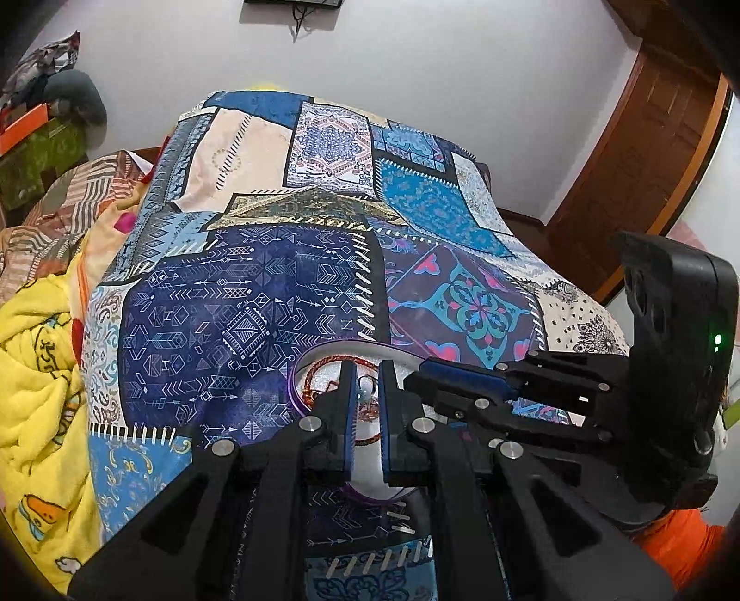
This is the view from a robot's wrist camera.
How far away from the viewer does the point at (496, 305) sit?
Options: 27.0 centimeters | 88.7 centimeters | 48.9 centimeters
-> 27.0 centimeters
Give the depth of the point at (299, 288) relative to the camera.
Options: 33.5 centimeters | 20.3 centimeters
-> 20.3 centimeters
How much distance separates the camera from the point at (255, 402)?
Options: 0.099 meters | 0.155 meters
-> 0.155 meters
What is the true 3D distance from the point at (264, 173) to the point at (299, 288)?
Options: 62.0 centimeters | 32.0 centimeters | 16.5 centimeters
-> 32.0 centimeters
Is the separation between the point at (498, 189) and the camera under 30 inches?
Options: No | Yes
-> No
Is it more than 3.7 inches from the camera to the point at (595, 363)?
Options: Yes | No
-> Yes
